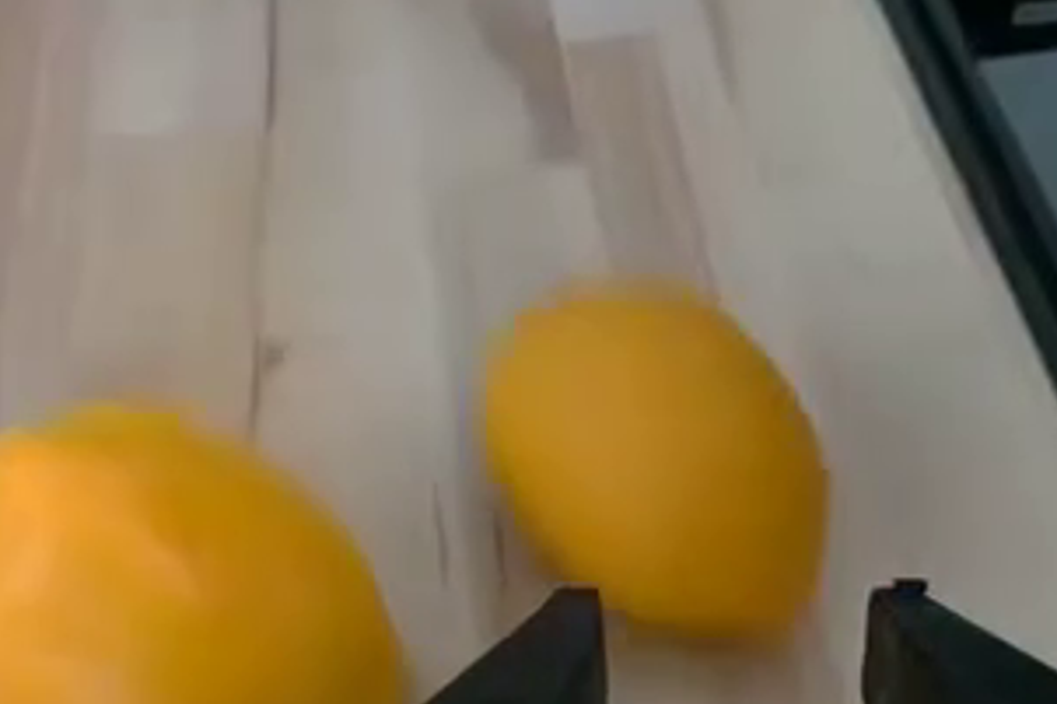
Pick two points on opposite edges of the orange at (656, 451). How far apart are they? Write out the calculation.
Actual size ≈ 7.6 cm
Endpoints: (497, 345), (817, 559)
Size in pixels = sqrt((817 - 497)^2 + (559 - 345)^2) = 385 px
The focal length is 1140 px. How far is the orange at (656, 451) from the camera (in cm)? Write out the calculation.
Depth = focal length * actual size / size in pixels = 1140 * 7.6 / 385 = 22.5 cm
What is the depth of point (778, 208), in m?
0.297
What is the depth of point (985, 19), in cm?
55.2
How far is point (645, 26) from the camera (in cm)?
33.5
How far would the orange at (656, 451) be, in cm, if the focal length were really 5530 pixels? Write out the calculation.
Depth = focal length * actual size / size in pixels = 5530 * 7.6 / 385 = 109.2 cm
